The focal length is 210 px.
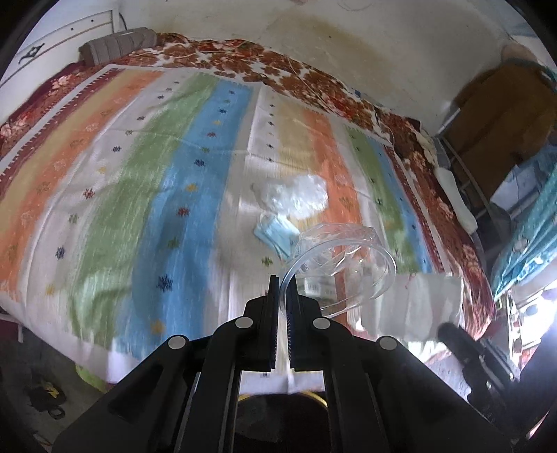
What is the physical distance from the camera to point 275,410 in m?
0.253

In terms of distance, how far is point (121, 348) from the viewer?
0.182 meters

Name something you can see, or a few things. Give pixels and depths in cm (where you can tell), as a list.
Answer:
- clear plastic cup (343, 265)
- blue face mask (275, 235): 34.2 cm

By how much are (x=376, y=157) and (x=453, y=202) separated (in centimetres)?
53.8

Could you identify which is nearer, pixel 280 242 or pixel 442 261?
pixel 280 242

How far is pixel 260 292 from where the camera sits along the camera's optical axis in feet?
0.981

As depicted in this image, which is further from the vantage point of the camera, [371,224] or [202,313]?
[371,224]

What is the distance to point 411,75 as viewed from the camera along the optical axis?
79.7 centimetres

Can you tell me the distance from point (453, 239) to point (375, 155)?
47.6cm

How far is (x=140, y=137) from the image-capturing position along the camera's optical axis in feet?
1.154

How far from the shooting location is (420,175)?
867 mm

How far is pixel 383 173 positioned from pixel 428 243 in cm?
29.1

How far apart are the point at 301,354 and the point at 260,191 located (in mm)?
356

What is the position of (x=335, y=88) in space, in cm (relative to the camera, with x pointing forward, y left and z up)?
(87.1, -26.5, 70.5)

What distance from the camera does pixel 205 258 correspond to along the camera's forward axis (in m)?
0.292

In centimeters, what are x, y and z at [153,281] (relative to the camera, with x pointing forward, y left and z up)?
(24.3, 17.2, -6.8)

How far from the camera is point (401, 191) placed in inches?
26.74

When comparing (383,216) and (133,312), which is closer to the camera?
(133,312)
